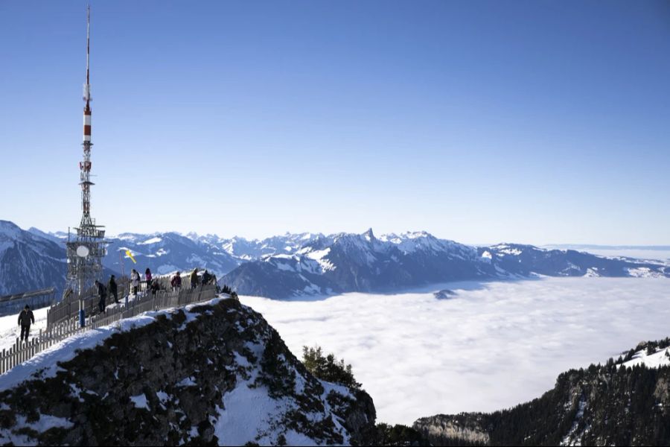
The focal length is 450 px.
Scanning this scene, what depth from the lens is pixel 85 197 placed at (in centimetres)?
6519

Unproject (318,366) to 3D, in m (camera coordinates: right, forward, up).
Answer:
(-2.13, 59.66, -19.01)

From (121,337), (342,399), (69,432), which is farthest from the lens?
(342,399)

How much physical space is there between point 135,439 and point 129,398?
241cm

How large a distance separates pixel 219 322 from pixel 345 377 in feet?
88.4

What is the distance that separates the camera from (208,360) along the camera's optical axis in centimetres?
3438

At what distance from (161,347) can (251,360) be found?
10.0m

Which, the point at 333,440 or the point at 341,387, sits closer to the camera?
the point at 333,440

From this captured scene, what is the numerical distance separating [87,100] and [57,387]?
170ft

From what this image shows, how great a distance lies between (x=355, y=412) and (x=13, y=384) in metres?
29.0

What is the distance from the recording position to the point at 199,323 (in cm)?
3600

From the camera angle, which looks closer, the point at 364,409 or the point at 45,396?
the point at 45,396

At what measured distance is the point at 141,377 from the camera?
1091 inches

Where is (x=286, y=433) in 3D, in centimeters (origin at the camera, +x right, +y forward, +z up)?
(-354, 3297, -1544)

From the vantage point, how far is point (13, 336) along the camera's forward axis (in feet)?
109

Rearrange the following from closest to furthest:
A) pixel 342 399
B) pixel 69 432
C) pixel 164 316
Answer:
pixel 69 432, pixel 164 316, pixel 342 399

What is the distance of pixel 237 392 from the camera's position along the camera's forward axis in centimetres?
3466

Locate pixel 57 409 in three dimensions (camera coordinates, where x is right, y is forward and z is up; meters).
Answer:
(-13.59, 21.92, -9.10)

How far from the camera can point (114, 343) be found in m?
27.2

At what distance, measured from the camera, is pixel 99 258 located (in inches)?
2488

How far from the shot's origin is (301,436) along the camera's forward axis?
33469 mm

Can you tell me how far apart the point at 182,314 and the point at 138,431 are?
1124 cm

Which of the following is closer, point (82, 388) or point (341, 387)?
point (82, 388)
